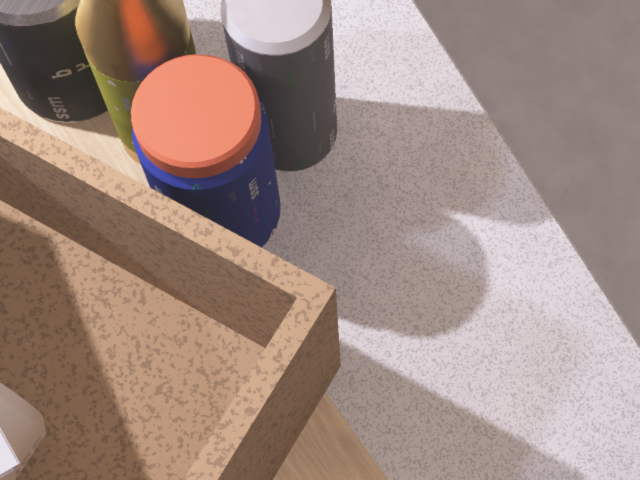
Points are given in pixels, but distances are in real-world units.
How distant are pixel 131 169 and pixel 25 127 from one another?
12.8 centimetres

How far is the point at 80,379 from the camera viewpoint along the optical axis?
0.639m

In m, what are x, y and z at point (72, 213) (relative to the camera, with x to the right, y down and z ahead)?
(-0.126, -0.014, 0.616)

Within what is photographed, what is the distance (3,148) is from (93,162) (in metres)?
0.054

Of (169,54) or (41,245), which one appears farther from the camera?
(41,245)

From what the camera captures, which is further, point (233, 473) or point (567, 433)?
point (567, 433)

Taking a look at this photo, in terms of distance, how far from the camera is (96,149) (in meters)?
0.694

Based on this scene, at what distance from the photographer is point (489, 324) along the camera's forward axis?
647mm

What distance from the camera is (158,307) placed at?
653 mm

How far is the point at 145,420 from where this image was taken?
2.063 ft

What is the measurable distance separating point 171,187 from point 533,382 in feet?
0.711

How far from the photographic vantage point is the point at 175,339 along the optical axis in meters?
0.645

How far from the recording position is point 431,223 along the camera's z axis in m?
0.670

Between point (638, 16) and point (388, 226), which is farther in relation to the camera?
point (638, 16)

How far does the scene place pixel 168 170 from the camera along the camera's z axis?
1.845 ft

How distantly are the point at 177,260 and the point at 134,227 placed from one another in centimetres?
2.7

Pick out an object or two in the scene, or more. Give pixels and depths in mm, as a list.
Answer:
- jar (208, 144): 556 mm

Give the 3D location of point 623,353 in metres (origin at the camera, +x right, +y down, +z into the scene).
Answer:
(0.160, 0.060, 0.638)
